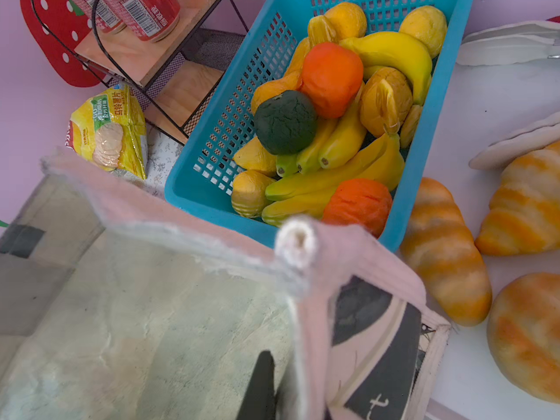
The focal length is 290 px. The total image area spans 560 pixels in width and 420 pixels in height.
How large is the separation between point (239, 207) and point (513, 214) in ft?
0.877

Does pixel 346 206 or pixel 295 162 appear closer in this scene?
pixel 346 206

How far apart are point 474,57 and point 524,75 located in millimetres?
54

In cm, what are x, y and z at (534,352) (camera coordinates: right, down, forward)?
(16.5, 8.6, 19.1)

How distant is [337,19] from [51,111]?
55.0 cm

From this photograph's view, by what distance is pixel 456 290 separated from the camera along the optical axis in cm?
23.5

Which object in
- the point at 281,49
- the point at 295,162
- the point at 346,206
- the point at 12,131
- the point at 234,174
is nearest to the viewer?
the point at 346,206

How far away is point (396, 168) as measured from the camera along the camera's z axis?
28.2 cm

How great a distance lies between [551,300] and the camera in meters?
0.194

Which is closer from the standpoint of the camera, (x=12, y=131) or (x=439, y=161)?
(x=439, y=161)

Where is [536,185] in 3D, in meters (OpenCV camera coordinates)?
(0.203, -0.019, 0.229)

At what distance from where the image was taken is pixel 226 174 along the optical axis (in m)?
0.387

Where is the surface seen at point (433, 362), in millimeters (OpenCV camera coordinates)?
(125, 116, 241)

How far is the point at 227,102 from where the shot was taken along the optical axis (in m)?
0.377

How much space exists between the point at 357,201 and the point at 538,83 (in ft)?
0.781

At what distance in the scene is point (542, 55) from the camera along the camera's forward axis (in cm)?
30.0

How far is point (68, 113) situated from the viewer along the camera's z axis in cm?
58.6

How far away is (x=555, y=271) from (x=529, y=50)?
21.8cm

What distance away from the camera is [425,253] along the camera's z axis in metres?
0.253

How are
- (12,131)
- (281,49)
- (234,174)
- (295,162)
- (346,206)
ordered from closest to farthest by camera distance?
(346,206) < (295,162) < (234,174) < (281,49) < (12,131)

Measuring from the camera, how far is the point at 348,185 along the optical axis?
0.264 m

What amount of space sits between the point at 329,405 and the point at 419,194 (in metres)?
0.233

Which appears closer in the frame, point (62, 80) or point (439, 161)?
point (439, 161)
